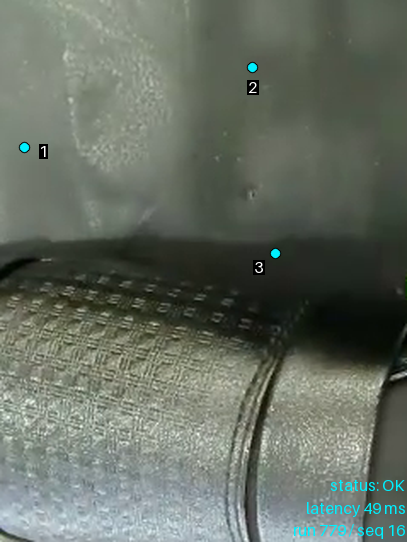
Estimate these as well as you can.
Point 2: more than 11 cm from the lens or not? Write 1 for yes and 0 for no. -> 1
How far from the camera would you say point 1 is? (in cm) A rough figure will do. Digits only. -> 17
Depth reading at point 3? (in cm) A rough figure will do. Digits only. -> 19
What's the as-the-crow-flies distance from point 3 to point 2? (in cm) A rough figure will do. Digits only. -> 6
